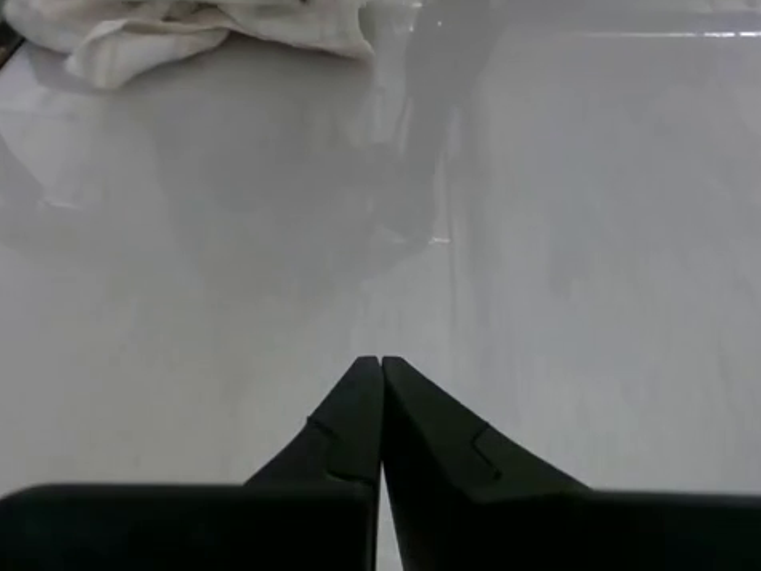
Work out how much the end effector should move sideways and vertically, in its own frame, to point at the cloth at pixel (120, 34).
left by 0.157 m / up by 0.092 m

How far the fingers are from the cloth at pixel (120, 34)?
0.339 m

